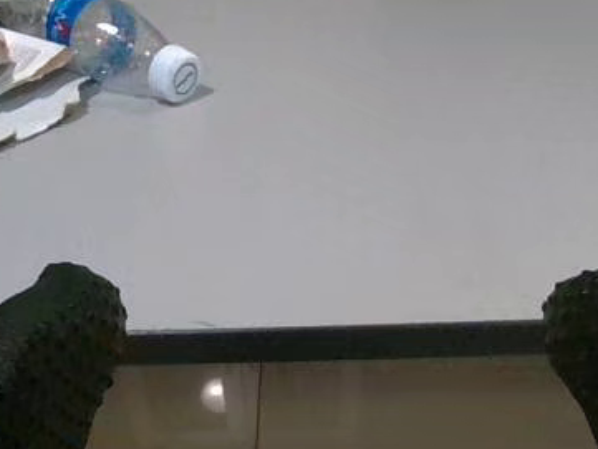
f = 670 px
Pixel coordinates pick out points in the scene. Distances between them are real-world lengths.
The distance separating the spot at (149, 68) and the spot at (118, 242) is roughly 0.14 m.
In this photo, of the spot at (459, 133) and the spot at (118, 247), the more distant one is the spot at (459, 133).
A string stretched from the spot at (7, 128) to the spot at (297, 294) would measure 0.21 m.
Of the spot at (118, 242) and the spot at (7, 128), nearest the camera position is the spot at (118, 242).
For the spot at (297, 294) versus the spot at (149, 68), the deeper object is the spot at (149, 68).
